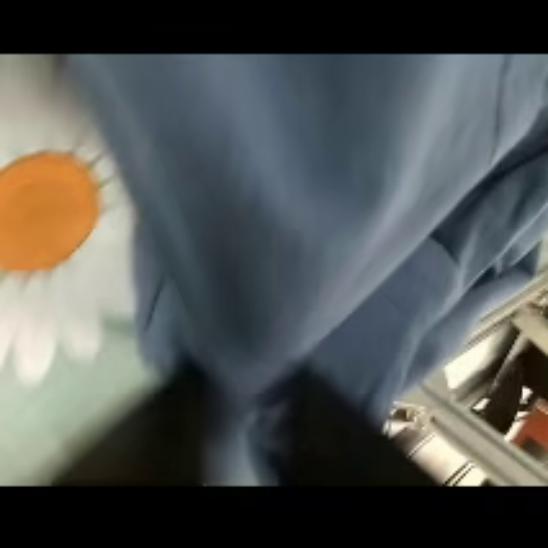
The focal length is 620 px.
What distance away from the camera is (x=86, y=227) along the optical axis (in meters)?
0.19

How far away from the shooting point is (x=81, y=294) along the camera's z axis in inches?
8.14

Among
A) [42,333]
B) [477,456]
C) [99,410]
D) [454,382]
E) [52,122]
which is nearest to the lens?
[52,122]

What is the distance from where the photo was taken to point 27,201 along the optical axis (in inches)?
6.92

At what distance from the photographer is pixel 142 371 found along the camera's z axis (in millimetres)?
250

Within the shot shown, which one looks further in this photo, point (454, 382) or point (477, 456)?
point (454, 382)

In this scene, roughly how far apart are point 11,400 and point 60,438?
0.115 feet

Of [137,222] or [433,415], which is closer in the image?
[137,222]

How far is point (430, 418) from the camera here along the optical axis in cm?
42.5

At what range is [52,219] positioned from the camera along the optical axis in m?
0.18

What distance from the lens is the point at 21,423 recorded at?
218mm

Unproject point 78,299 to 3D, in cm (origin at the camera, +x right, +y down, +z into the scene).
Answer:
(-6.6, 0.9, 20.7)

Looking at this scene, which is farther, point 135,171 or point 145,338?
point 145,338

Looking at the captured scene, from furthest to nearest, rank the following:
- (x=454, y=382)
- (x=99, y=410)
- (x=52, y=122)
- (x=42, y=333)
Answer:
(x=454, y=382) > (x=99, y=410) > (x=42, y=333) > (x=52, y=122)

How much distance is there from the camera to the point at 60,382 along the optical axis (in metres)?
0.22

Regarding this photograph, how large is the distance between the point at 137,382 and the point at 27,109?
0.12 meters

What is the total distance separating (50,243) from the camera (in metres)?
0.19

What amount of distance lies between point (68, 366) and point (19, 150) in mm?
85

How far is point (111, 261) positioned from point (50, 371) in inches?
1.79

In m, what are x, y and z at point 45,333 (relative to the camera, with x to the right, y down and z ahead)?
(-0.076, 0.020, 0.204)

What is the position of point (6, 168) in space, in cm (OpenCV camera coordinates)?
(-7.3, -2.9, 16.7)

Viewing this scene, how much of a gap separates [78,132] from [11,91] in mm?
23

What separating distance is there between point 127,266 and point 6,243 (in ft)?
0.15
